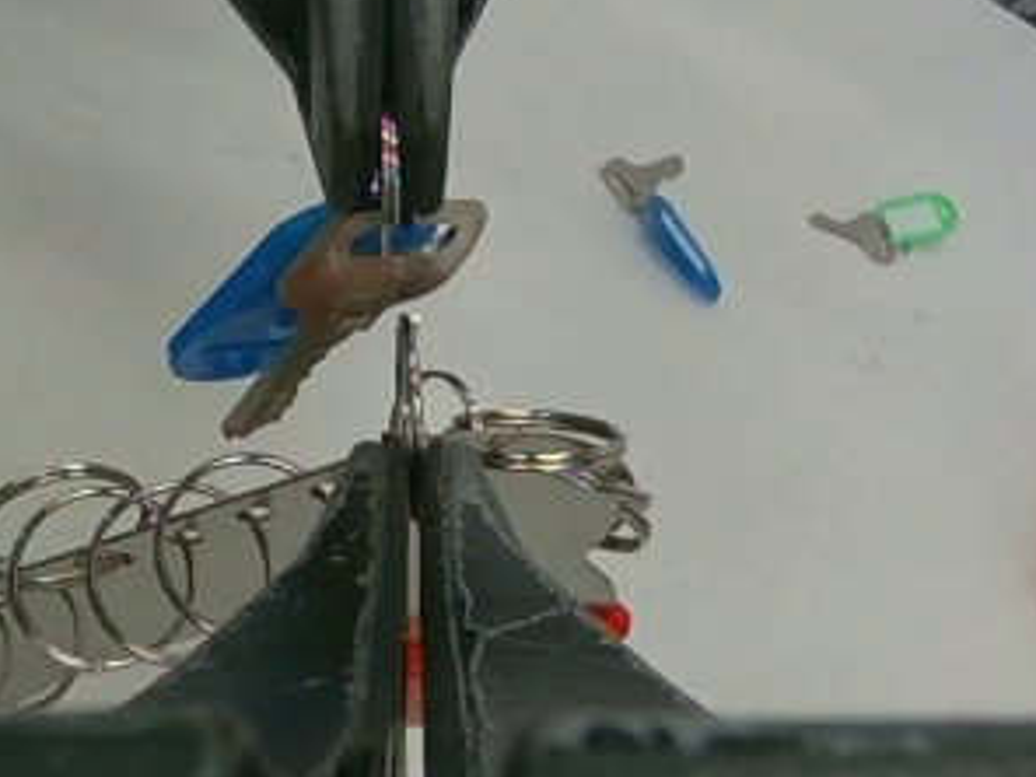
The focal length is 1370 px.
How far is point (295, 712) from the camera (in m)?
0.077
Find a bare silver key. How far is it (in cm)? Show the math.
Pixel: (334, 288)
Endpoints: (302, 257), (359, 327)
Size in the image = sqrt((359 - 302)^2 + (327 - 257)^2) = 90 px
Physical size ≈ 1.0 cm
Depth = focal length * physical size / size in the image = 1370 * 1.0 / 90 = 15.2 cm
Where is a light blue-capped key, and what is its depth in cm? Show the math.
Pixel: (635, 183)
Endpoints: (638, 164), (720, 278)
Size in the image = sqrt((720 - 638)^2 + (278 - 164)^2) = 140 px
Physical size ≈ 5.7 cm
Depth = focal length * physical size / size in the image = 1370 * 5.7 / 140 = 55.8 cm
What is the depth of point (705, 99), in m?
0.606
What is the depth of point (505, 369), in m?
0.459
